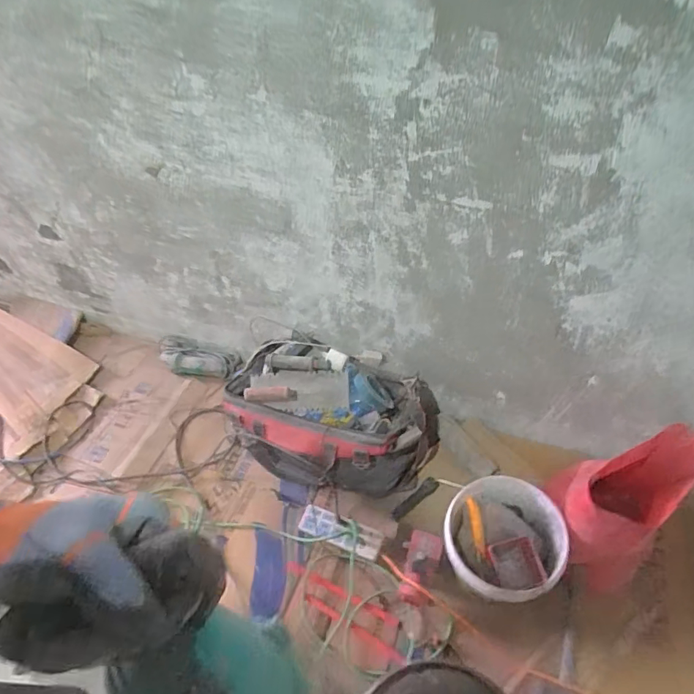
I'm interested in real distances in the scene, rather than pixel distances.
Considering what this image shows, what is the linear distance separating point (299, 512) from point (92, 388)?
0.83 metres

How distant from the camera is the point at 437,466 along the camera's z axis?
1.33 metres

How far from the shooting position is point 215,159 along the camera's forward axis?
108.6cm

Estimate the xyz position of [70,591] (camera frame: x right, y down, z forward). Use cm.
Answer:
(-13.6, 12.0, 23.8)

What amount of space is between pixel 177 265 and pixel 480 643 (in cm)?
124.1

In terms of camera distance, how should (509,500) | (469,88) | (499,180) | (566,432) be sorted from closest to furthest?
(469,88), (499,180), (509,500), (566,432)

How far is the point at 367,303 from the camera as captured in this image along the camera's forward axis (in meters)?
1.26

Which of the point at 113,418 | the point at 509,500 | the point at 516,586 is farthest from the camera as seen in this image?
the point at 113,418

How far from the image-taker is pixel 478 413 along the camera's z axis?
1.39 metres

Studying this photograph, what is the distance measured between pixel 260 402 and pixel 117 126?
28.51 inches

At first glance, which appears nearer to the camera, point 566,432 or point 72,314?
point 566,432

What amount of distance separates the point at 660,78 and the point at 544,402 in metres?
0.80

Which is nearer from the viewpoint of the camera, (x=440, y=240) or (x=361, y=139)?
(x=361, y=139)

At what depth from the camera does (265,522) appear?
133.2cm

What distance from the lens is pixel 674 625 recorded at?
3.570ft

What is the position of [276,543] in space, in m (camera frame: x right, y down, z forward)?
(-0.188, 0.522, 1.285)

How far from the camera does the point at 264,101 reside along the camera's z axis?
913 millimetres

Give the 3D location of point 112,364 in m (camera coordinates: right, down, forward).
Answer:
(-0.812, 0.060, 1.670)

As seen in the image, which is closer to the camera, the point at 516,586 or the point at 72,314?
the point at 516,586

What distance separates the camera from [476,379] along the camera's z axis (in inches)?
50.63

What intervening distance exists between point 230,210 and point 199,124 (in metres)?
0.21

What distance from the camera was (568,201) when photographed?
86.2cm

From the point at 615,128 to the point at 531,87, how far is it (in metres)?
0.15
